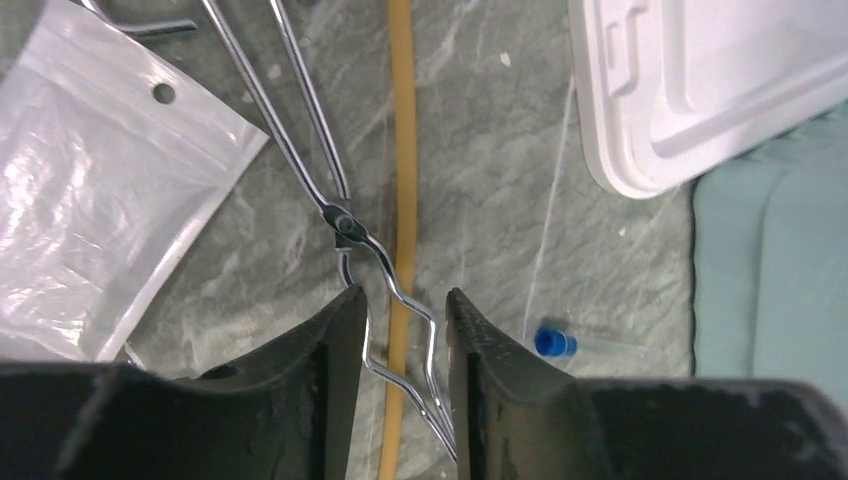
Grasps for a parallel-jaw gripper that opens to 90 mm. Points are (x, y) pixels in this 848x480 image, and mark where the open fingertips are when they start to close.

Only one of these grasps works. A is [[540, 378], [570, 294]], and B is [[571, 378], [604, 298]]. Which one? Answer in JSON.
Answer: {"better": "A", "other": "misses"}

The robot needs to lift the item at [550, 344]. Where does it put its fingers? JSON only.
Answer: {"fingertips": [[545, 365], [565, 308]]}

